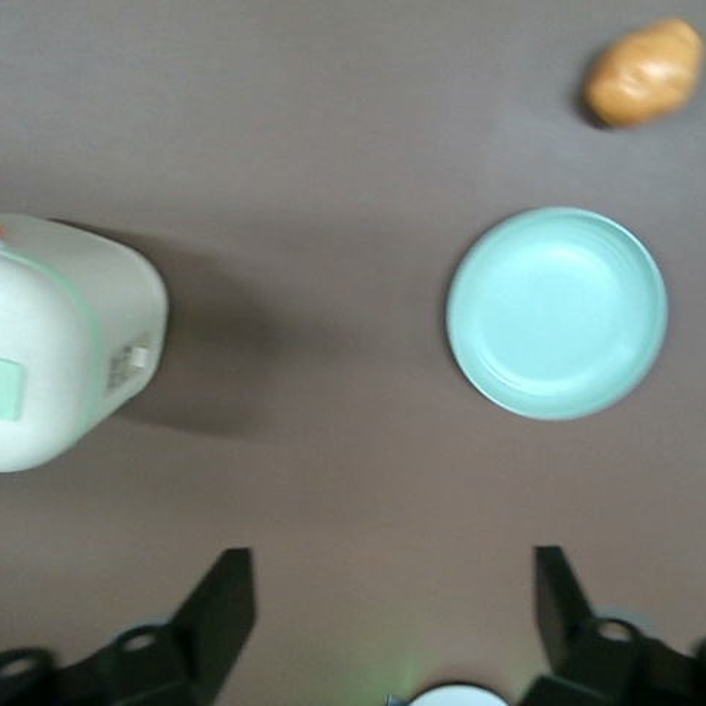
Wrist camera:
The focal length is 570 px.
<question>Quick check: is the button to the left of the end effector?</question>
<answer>yep</answer>
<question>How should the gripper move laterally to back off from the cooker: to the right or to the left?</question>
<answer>right</answer>
